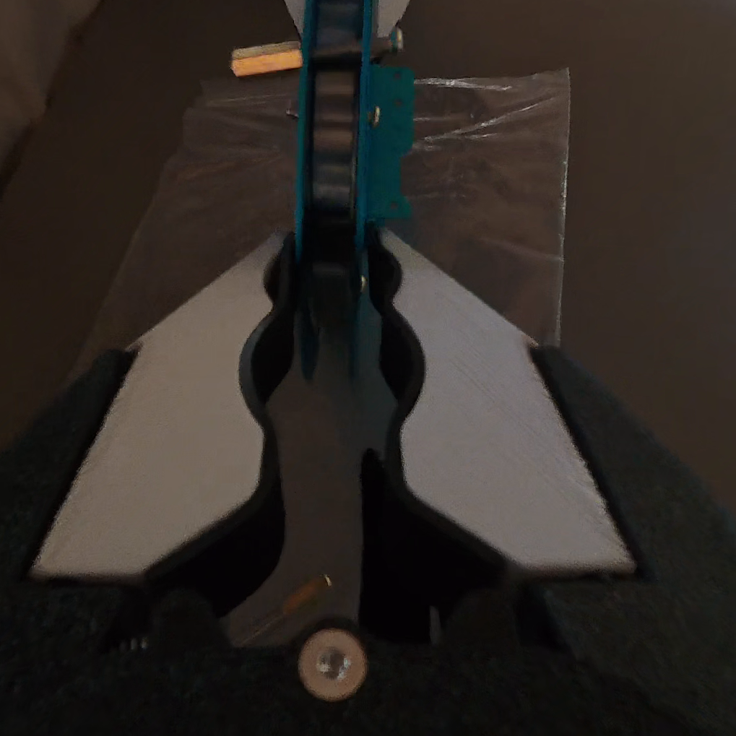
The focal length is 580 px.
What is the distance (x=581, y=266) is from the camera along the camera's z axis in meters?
0.208

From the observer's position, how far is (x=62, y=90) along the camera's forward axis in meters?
0.288

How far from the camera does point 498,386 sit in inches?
3.51

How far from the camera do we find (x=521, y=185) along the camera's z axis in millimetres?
225

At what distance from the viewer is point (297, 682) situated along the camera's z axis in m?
0.054

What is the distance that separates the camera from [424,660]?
0.184 ft

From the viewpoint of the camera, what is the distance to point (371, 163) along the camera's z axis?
148mm

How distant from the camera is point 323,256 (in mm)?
134
